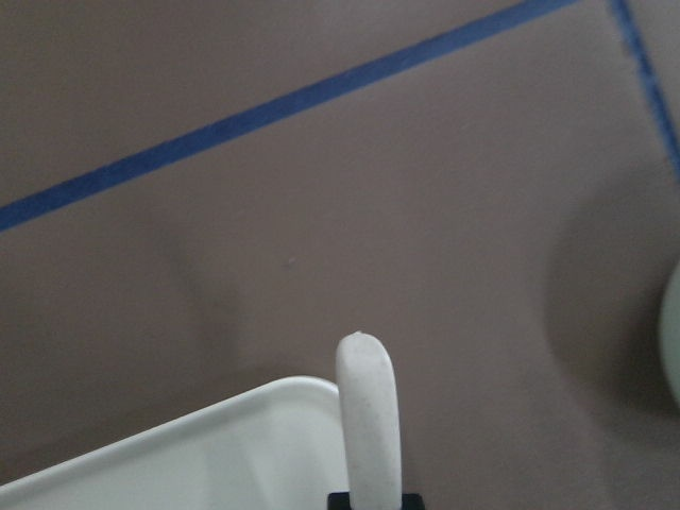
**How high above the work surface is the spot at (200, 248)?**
0 millimetres

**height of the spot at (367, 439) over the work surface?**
97 millimetres

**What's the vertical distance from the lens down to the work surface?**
227 millimetres

